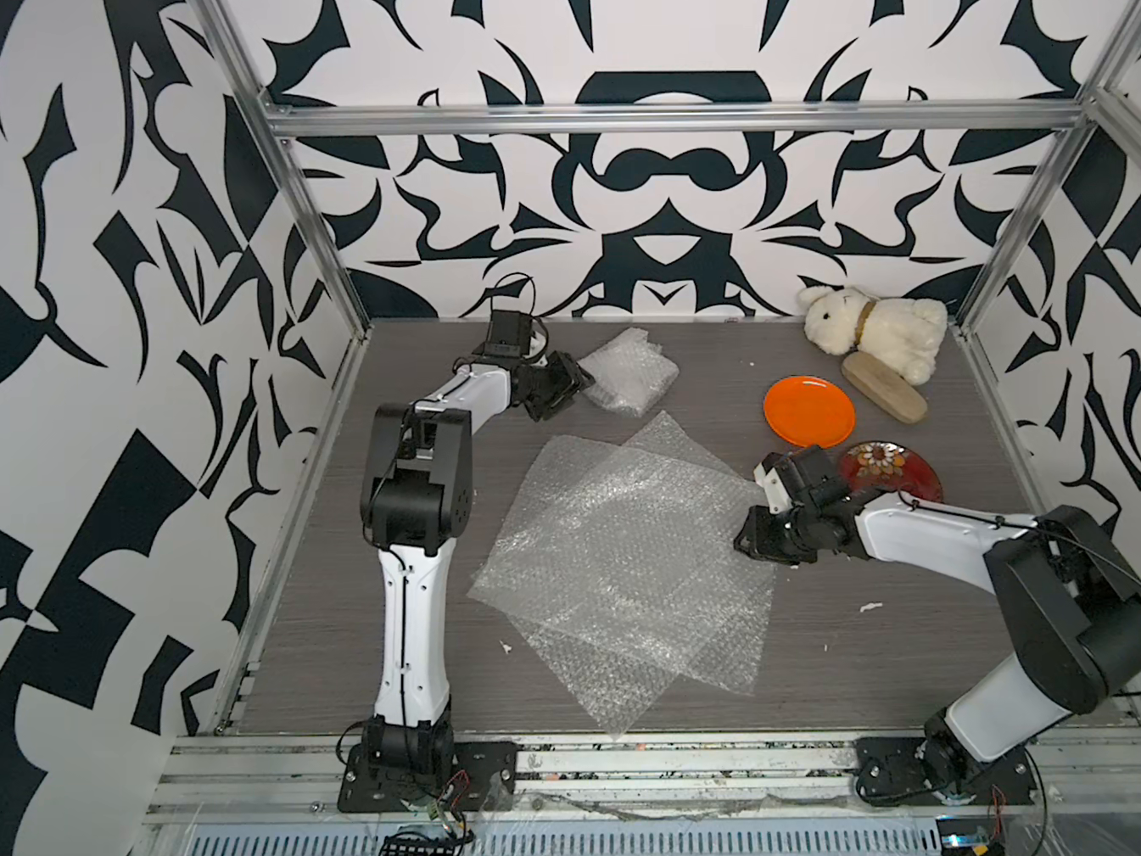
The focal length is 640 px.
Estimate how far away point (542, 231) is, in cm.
111.7
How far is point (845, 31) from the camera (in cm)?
87.1
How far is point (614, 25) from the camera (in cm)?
85.9
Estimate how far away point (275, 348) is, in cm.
100.8
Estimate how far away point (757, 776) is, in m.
0.77
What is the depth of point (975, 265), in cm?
118.0
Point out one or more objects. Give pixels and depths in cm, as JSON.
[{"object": "orange bubble wrapped plate", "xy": [810, 411], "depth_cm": 108.8}, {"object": "red floral dinner plate", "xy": [872, 463], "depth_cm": 103.0}, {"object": "tan wooden brush", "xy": [886, 388], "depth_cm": 109.2}, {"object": "aluminium frame rail", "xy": [792, 109], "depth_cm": 96.3}, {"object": "white plush bunny toy", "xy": [903, 334], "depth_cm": 109.3}]
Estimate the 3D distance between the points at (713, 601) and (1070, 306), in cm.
71.7
